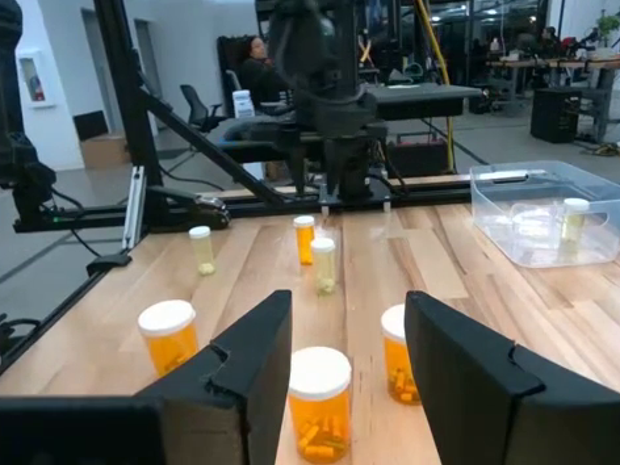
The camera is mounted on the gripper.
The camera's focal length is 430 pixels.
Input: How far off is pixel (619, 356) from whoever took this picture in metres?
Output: 0.35
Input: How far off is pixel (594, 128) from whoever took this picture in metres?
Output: 3.68
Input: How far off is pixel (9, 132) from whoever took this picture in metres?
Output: 0.64
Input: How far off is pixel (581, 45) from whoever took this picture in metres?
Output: 3.88
